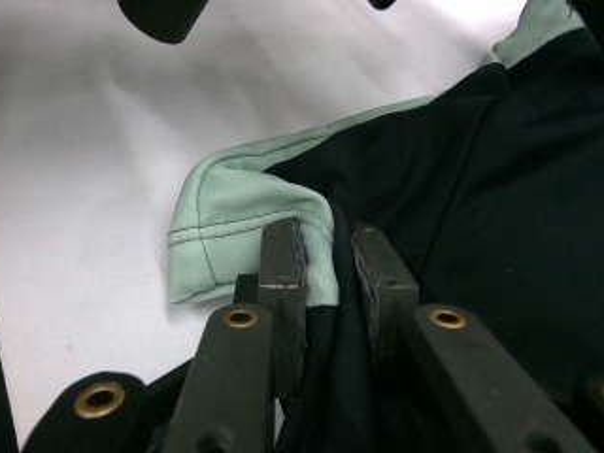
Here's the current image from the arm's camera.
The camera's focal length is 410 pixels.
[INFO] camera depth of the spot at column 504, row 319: 10.5 centimetres
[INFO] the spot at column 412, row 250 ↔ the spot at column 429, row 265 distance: 0.6 centimetres
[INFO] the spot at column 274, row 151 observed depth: 12.6 centimetres
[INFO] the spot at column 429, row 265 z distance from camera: 11.1 centimetres
